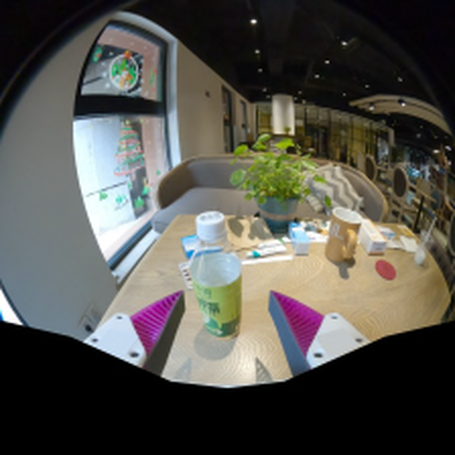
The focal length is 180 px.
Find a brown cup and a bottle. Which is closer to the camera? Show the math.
Brown cup: pixel (344, 224), depth ≈ 35.7 cm
Bottle: pixel (216, 269), depth ≈ 18.5 cm
Compare the depths: 18.5 < 35.7
Closer: bottle
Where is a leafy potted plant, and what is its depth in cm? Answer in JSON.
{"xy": [277, 181], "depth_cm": 47.6}
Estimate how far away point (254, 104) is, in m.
5.205
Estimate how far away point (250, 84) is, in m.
3.805
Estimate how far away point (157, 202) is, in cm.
122.7
